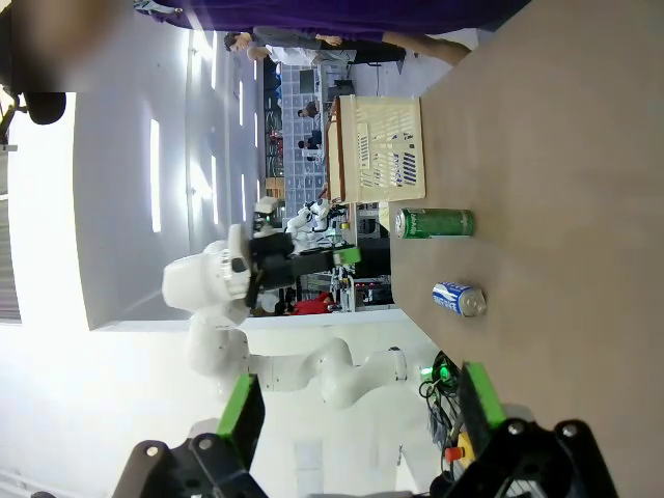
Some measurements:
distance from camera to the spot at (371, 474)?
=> 1511 mm
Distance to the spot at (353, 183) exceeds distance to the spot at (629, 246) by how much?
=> 535 mm
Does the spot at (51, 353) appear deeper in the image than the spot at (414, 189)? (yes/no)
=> Yes
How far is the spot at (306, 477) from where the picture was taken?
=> 1503 mm
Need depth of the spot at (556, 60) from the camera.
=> 344 mm
